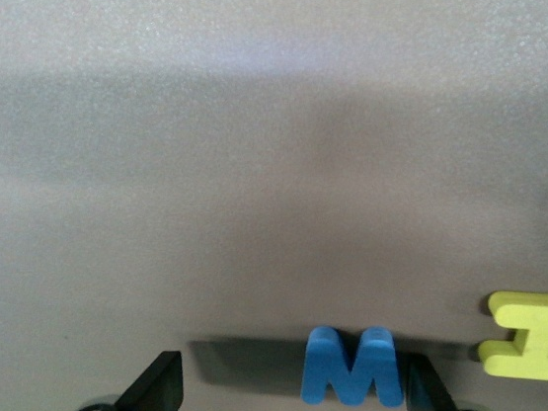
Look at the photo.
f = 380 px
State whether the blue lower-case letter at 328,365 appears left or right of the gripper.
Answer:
Right
